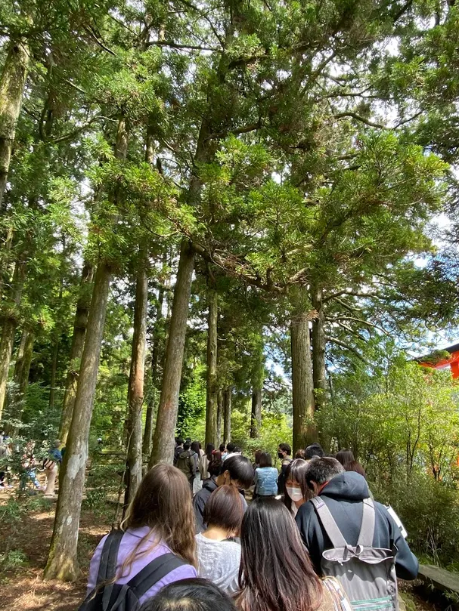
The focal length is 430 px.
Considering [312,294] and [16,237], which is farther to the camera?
[16,237]

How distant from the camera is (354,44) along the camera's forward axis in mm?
6578

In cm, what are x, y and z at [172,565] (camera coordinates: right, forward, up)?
(-22, 158, -102)

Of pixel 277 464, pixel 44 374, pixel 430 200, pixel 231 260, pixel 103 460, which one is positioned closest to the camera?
pixel 430 200

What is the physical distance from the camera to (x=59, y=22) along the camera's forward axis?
5108 mm

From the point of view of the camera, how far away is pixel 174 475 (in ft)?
6.46

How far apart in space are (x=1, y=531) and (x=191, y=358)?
10471 mm

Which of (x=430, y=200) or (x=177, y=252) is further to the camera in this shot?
(x=177, y=252)

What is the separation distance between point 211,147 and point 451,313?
15.0 ft

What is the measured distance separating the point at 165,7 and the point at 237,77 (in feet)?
6.37

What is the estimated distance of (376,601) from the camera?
1975 millimetres

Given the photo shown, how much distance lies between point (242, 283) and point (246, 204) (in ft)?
6.75

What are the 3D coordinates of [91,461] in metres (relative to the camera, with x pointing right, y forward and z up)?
(-3.27, 9.89, -3.74)

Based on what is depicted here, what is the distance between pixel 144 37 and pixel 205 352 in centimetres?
1016

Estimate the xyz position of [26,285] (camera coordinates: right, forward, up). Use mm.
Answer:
(-4400, 9371, 395)

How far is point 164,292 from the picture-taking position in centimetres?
1380

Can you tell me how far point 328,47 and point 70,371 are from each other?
790cm

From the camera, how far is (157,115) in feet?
21.3

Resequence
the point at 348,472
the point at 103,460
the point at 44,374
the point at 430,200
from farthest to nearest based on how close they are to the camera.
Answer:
the point at 44,374
the point at 103,460
the point at 430,200
the point at 348,472

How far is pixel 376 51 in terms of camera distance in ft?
27.7

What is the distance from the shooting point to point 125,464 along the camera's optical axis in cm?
709

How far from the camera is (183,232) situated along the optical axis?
17.2ft
